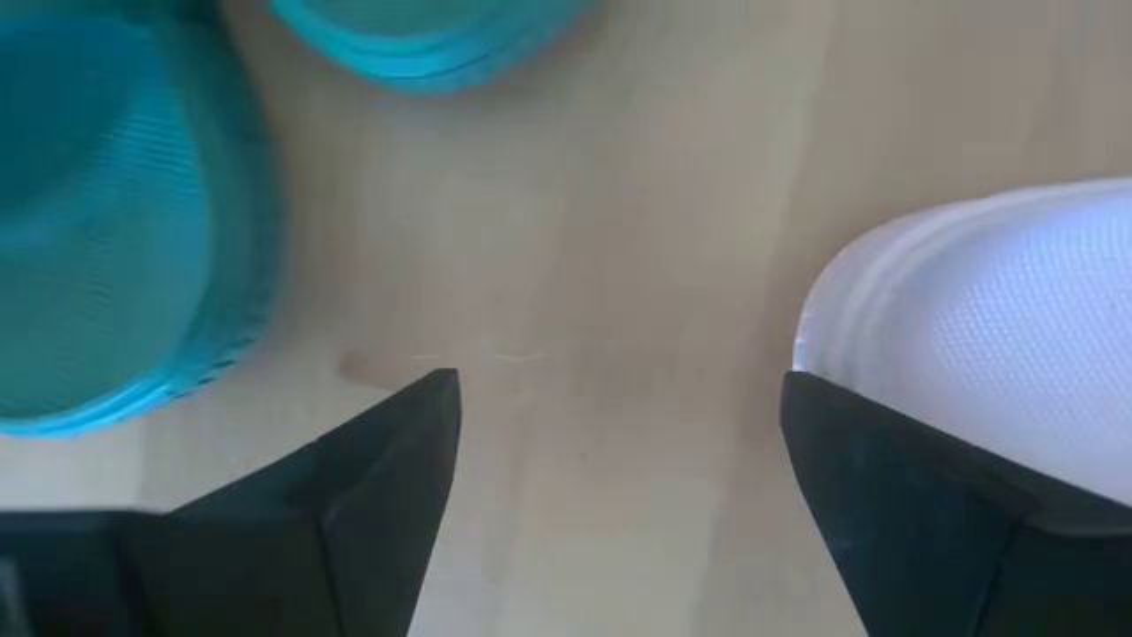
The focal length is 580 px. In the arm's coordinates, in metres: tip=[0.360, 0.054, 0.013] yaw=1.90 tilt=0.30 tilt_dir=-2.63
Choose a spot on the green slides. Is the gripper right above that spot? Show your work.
Green slides: pixel (107, 232)
Going straight down, the gripper lands at: (613, 390)
Error right in the image ≈ -0.103 m
Error up in the image ≈ 0.035 m
Image right, in the arm's axes = (cos(yaw), sin(yaw)) = (cos(1.90), sin(1.90)) = (-0.323, 0.946)
Image up, in the arm's axes = (-sin(yaw), cos(yaw)) = (-0.946, -0.323)
Move = error right * image right + error up * image up = -0.103 * (-0.323, 0.946) + 0.035 * (-0.946, -0.323) = (0.000, -0.109) m
New position = tip + move = (0.360, 0.054) + (0.000, -0.109) = (0.360, -0.055) m
Distance to move = sqrt(0.000^2 + (-0.109)^2) = 0.109 m
Lined up (within 0.02 m)? 0.109 >= 0.02, so no
